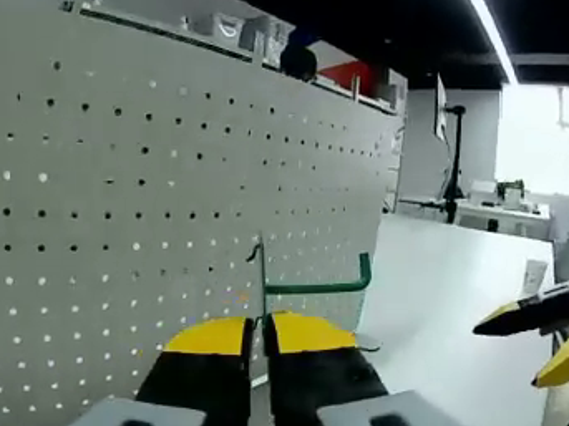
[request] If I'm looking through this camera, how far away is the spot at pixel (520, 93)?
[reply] 442.1 centimetres
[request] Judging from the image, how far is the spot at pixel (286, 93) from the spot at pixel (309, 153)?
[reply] 7.6 centimetres
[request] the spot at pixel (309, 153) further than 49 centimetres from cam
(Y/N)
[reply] N
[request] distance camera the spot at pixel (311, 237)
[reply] 42.6 centimetres
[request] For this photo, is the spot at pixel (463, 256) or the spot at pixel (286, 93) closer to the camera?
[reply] the spot at pixel (286, 93)
